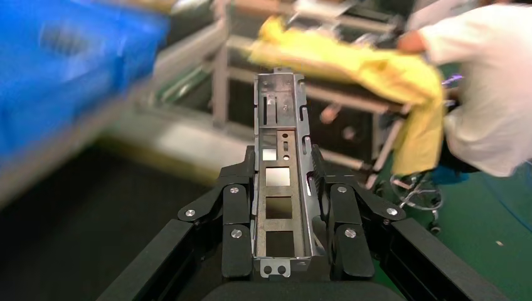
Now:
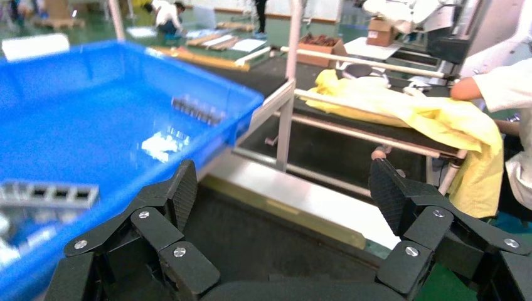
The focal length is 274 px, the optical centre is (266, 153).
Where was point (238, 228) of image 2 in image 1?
[158, 200]
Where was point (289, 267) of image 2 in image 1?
hidden
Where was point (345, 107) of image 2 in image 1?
[290, 61]
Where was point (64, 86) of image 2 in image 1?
out of view
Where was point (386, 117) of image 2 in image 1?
[333, 72]
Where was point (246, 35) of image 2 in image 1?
out of view
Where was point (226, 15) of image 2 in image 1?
out of view
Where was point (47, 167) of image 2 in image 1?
out of view
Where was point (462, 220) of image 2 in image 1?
on the gripper
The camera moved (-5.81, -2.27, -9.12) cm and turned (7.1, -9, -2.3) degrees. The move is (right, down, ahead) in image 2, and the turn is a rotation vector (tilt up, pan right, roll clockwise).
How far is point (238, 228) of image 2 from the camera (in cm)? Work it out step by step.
Match in image 1: (158, 200)
Lens distortion: small
Without the rotation = (158, 200) rotated by (-7.1, 9, 2.3) degrees = (201, 229)
Shift in x = 201 − 238 = -37 px
Pixels from centre = 201 − 266 = -65 px
Depth = (focal length × move right − pixels from centre × move ahead) ÷ shift = (274 × (-5.81) − (-65) × (-9.12)) ÷ (-37) = (-1591.94 − 592.8) ÷ (-37) = -2184.74 ÷ (-37) = 59.0 cm
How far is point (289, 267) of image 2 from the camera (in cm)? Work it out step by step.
Match in image 1: hidden, so can't triangulate
Depth by eye ≈ 51.5 cm
